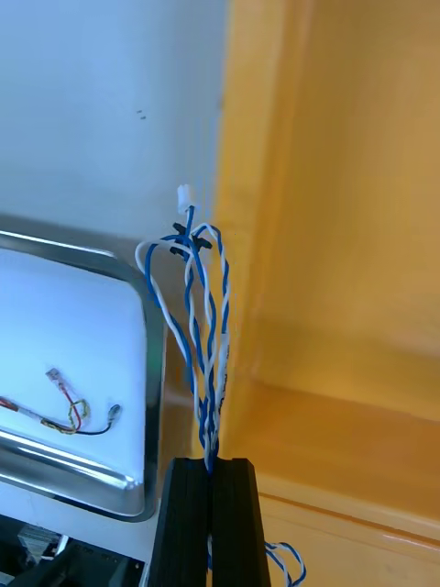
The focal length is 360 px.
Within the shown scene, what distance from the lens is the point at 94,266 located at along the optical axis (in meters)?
0.197

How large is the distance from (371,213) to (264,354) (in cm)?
10.7

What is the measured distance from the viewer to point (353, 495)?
18.5cm

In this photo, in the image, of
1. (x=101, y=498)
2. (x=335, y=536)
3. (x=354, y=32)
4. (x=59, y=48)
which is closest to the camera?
(x=354, y=32)

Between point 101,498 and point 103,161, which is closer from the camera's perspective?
point 103,161

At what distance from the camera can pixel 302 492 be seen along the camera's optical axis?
0.625ft

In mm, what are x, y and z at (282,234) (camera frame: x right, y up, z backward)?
(39, 32, -198)

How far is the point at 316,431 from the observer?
0.711ft

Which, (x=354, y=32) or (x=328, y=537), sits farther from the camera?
(x=328, y=537)

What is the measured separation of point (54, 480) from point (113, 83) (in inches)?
12.82

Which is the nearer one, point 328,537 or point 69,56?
point 69,56

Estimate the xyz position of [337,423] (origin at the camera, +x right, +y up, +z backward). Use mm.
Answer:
(78, -80, -222)

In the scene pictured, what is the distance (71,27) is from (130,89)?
38 mm

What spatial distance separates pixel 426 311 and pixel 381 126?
0.331 ft

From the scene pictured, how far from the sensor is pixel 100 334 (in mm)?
256

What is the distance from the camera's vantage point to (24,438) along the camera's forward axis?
34.4cm

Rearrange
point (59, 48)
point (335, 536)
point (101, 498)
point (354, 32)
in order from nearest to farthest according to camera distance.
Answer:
point (354, 32) → point (59, 48) → point (335, 536) → point (101, 498)

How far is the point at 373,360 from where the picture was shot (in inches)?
8.61

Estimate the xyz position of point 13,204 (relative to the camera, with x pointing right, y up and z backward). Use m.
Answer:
(-0.125, 0.056, -0.226)

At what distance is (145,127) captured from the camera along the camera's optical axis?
7.34 inches

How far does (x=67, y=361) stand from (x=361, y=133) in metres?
0.248

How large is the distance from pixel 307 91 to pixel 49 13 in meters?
0.129

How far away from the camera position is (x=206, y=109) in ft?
0.576
